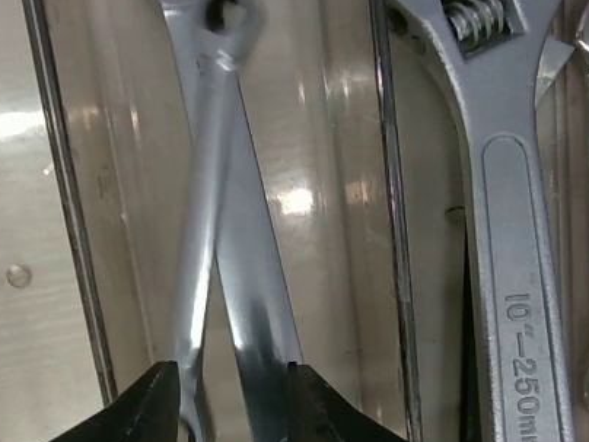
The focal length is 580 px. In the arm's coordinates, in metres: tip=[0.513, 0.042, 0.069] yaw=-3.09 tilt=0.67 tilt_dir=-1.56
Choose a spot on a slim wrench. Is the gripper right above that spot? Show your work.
Slim wrench: pixel (226, 45)
Going straight down, the gripper lands at: (229, 368)
Gap right in the image ≈ -0.001 m
Gap up in the image ≈ 0.087 m
Image right, in the arm's axes = (cos(yaw), sin(yaw)) = (cos(-3.09), sin(-3.09)) = (-0.999, -0.052)
Image up, in the arm's axes = (-sin(yaw), cos(yaw)) = (0.052, -0.999)
Move = gap right × image right + gap up × image up = -0.001 × (-0.999, -0.052) + 0.087 × (0.052, -0.999) = (0.006, -0.087) m
Goal = tip + move = (0.513, 0.042) + (0.006, -0.087) = (0.519, -0.045) m
Length of the move = √(0.006² + (-0.087)²) = 0.087 m
Lined up (within 0.02 m)? 0.087 ≥ 0.02, so no
